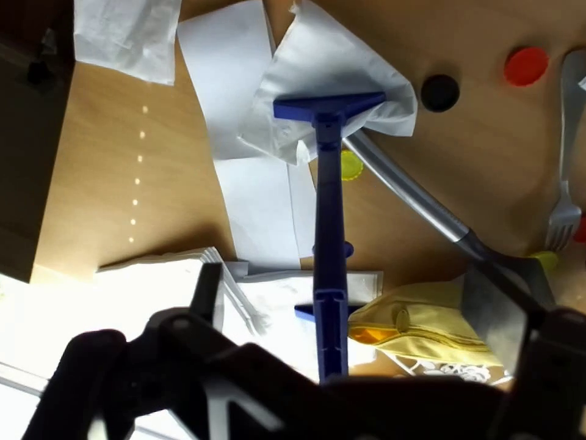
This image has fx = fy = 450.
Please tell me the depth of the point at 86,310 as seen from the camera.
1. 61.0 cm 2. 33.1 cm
1.
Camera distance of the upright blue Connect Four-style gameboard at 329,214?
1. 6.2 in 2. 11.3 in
2.
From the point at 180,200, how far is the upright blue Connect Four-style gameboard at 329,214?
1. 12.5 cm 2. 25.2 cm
2.
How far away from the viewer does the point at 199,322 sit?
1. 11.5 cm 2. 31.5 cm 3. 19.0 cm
1.
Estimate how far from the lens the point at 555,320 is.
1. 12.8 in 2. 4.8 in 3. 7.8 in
2.
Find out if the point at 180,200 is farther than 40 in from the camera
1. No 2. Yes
1.
